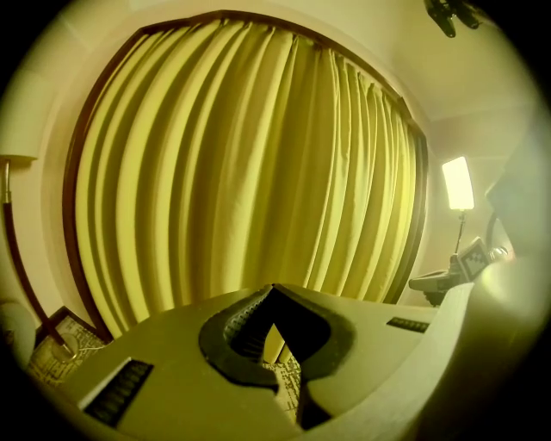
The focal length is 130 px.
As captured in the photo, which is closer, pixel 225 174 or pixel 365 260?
pixel 225 174

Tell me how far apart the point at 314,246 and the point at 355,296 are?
722 mm

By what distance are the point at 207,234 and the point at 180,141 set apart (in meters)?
0.408

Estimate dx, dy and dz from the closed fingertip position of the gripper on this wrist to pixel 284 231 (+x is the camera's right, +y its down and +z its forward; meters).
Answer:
(0.040, 0.005, 0.500)

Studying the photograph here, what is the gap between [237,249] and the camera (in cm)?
49.7

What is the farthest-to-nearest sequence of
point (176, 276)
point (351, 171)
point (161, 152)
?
1. point (351, 171)
2. point (176, 276)
3. point (161, 152)

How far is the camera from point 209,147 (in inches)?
18.13

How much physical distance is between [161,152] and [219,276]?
0.572 metres

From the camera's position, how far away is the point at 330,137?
1.795ft

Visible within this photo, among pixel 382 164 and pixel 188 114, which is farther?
pixel 382 164

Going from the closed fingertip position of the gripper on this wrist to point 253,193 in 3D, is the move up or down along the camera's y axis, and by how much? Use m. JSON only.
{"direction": "up", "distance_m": 0.149}

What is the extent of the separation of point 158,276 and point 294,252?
0.672 m

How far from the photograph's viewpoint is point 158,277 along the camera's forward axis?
0.468 m

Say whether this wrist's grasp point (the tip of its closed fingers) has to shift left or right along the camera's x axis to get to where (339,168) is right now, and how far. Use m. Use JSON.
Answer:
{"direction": "right", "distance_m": 0.346}

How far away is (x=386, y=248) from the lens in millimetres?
908

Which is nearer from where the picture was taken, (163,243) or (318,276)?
(163,243)

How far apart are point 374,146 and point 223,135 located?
102.2cm

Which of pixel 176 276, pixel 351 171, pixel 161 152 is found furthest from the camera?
pixel 351 171

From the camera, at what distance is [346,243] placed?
2.388 ft

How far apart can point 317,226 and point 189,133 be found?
693 mm

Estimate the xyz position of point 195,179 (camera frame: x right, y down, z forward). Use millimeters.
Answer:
(-320, -159, 466)

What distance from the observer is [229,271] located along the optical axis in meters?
0.503

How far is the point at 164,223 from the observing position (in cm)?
45.6

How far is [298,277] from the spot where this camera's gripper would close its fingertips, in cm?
57.2

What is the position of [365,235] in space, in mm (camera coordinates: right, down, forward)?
(667, 122, 834)

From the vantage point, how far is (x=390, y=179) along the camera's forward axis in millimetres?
797

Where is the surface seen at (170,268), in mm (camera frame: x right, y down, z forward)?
(-491, 236, 500)
